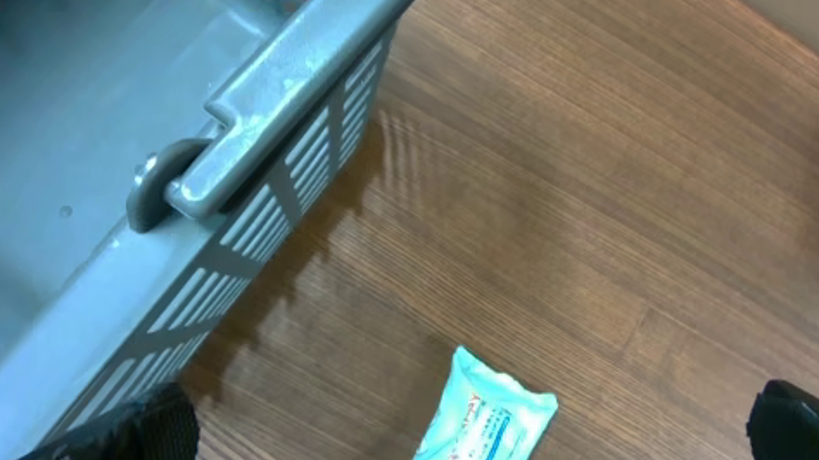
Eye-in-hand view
For pointing at the grey plastic basket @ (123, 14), the required shift in the wrist image is up.
Your fingertips get to the light blue wipes pack if you move the hand 0.5 in to the right, 8.0 in down and 7.7 in forward.
Only counting the approach direction, the grey plastic basket is forward of the fingertip plane by 12.3 in.
To line the gripper up with the grey plastic basket, it needs to move 9.0 in to the left.
